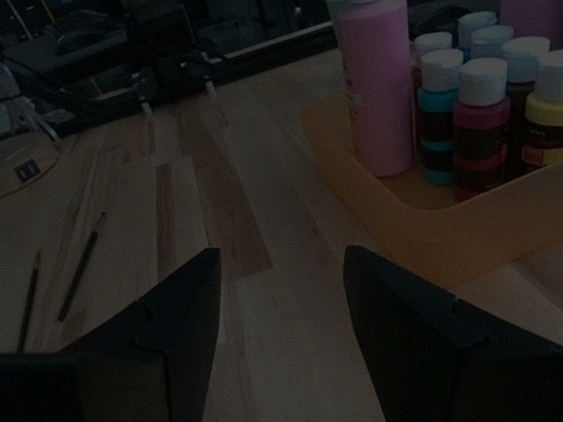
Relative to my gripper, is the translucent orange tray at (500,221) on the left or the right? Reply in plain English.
That's right.
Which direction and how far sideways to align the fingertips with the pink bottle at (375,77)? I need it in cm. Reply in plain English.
Just about 8.2 centimetres right.
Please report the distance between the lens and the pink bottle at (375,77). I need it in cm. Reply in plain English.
31.0 centimetres, roughly.
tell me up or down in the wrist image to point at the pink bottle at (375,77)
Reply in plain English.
Should be up.
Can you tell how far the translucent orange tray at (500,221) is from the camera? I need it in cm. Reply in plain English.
Its depth is about 22.6 centimetres.
